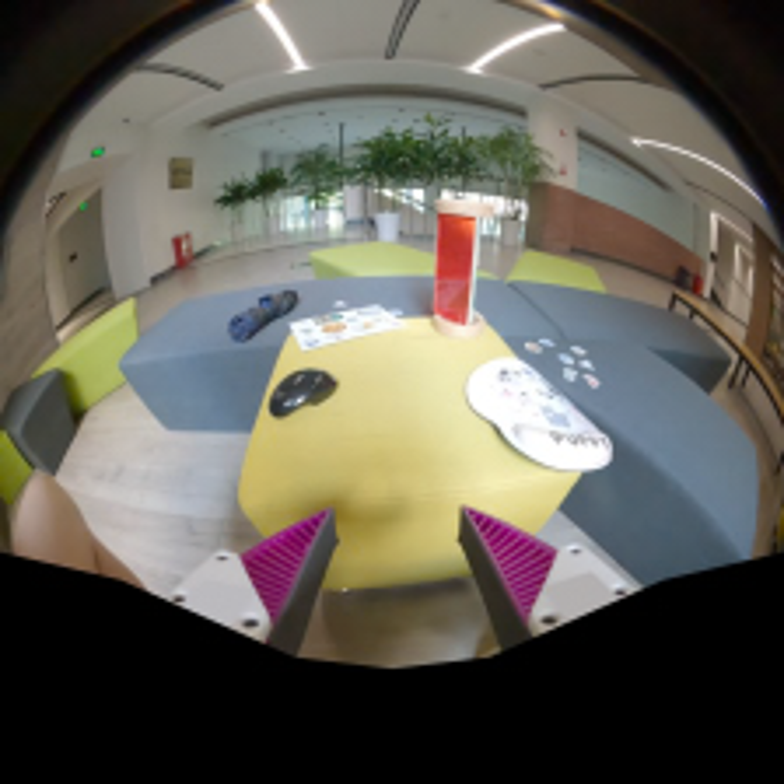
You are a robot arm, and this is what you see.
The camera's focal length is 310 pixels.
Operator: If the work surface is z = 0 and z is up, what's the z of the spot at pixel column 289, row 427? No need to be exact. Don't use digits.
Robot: Zero centimetres
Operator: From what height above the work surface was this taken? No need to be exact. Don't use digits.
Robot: Twenty-six centimetres
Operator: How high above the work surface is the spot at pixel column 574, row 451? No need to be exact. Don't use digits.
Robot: Two centimetres
